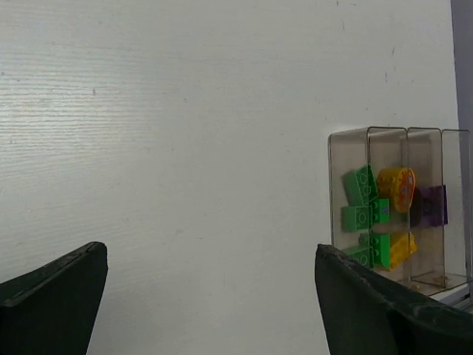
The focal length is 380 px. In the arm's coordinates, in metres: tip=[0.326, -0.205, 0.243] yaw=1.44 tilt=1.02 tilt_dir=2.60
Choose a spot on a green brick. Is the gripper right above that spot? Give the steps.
Green brick: pixel (355, 216)
Going straight down, the gripper lands at: (82, 231)
Gap right in the image ~ 0.330 m
Gap up in the image ~ 0.013 m
Image right, in the arm's axes = (cos(yaw), sin(yaw)) = (cos(1.44), sin(1.44)) = (0.130, 0.991)
Image up, in the arm's axes = (-sin(yaw), cos(yaw)) = (-0.991, 0.130)
Move = gap right * image right + gap up * image up = 0.330 * (0.130, 0.991) + 0.013 * (-0.991, 0.130) = (0.030, 0.329) m
New position = tip + move = (0.326, -0.205) + (0.030, 0.329) = (0.356, 0.124) m
Distance to move = sqrt(0.030**2 + 0.329**2) = 0.330 m
Lined up (within 0.02 m)? 0.330 >= 0.02, so no
